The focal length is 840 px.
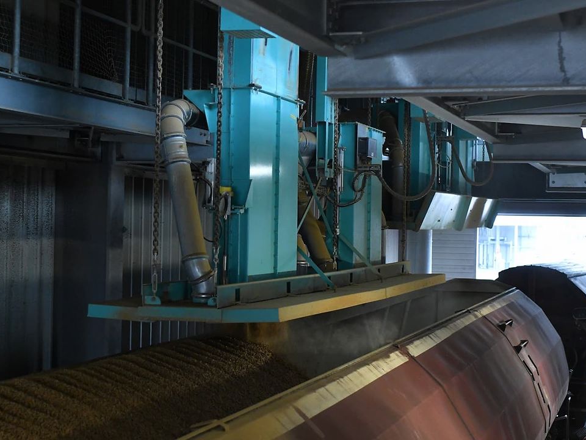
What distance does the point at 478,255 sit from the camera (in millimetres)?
19386

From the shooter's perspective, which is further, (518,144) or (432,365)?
(518,144)

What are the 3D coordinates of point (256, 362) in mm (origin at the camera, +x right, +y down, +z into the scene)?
(-241, 937, 5535)

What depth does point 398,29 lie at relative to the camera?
369 cm

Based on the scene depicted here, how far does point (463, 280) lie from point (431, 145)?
2014mm

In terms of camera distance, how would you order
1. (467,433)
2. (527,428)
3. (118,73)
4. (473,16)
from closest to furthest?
(473,16)
(467,433)
(527,428)
(118,73)

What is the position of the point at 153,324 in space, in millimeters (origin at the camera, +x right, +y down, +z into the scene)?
(-1587, 1191, 9504)

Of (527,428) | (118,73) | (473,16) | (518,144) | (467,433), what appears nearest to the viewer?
(473,16)

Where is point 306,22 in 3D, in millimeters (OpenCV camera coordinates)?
(52, -806, 3462)

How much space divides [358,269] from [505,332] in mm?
1352

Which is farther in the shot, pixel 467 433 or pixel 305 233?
pixel 305 233

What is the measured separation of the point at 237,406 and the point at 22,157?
351 cm

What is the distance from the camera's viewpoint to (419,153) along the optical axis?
1031cm

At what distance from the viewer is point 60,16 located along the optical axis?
246 inches

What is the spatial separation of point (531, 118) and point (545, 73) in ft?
5.78

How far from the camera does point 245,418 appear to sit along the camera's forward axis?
9.89 feet

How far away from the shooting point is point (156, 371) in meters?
4.67

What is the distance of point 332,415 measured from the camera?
3.43 meters

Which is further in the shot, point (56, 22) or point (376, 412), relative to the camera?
point (56, 22)

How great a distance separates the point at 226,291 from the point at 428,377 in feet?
4.45

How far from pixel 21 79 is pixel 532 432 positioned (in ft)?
13.3

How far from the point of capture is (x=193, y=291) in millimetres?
5213

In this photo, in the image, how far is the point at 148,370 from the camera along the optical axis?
15.4ft
